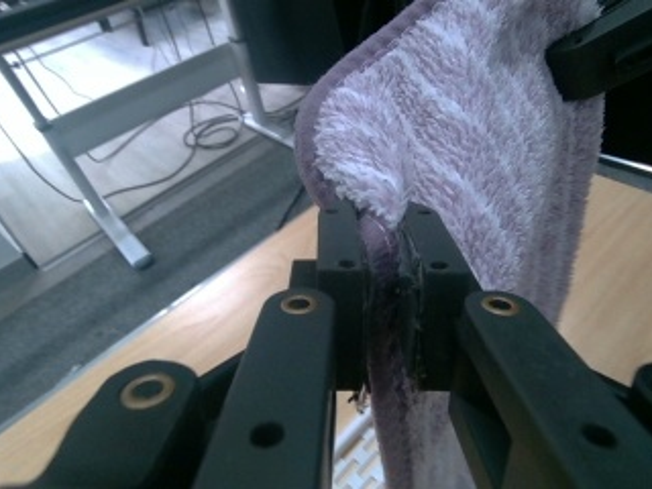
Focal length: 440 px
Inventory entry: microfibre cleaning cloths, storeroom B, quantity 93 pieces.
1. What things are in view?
A fluffy cloth, black gripper fingers, a wooden tabletop, metal desk legs, cables and a floor are in view.
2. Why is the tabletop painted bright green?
The tabletop isn't green; it has a light wood finish.
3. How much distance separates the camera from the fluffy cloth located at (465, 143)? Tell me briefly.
Maybe 13.7 cm.
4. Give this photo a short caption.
Robot gripper pinching a fluffy cloth
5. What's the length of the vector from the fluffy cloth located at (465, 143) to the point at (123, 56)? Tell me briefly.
Somewhere around 255.1 cm.
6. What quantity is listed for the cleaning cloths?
The entry lists 93 pieces.
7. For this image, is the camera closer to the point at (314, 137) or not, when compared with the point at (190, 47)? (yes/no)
yes
